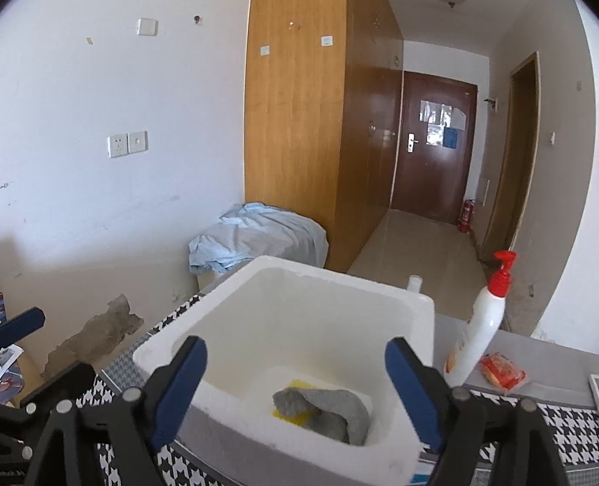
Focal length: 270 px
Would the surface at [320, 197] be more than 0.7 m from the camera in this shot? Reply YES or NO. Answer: YES
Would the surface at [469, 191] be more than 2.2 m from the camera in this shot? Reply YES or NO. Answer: YES
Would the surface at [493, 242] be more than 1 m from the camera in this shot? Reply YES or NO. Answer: YES
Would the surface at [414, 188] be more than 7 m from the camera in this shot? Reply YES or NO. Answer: NO
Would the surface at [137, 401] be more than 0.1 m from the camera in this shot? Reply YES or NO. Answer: NO
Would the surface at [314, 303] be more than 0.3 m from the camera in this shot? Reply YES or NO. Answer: NO
